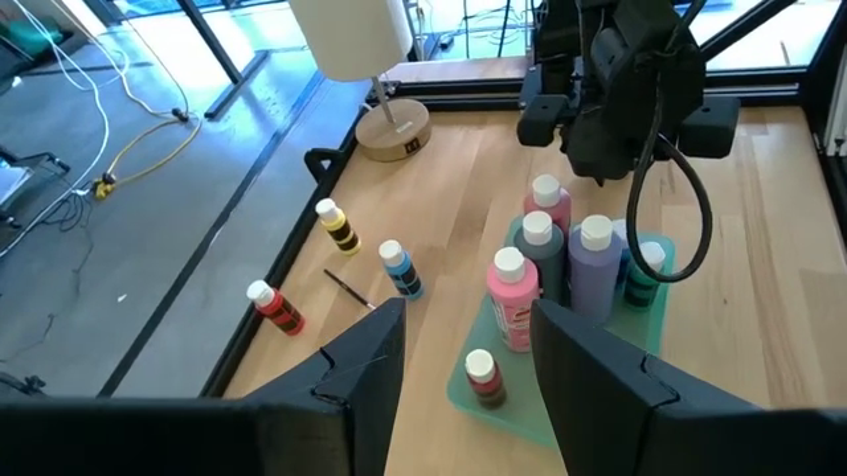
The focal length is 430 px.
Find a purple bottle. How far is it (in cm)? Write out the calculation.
Position in the image: (596, 245)
Endpoints: (571, 269), (618, 269)
Size in the image = 618 - 571 = 47 px
True size: about 4.4 cm
Distance = focal length * true size / size in the image = 430 * 4.4 / 47 = 40.3 cm
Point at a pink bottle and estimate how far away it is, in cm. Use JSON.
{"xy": [512, 273], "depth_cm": 39.0}
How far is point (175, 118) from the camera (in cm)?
287.3
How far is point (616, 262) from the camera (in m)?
0.404
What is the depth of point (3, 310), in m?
2.103
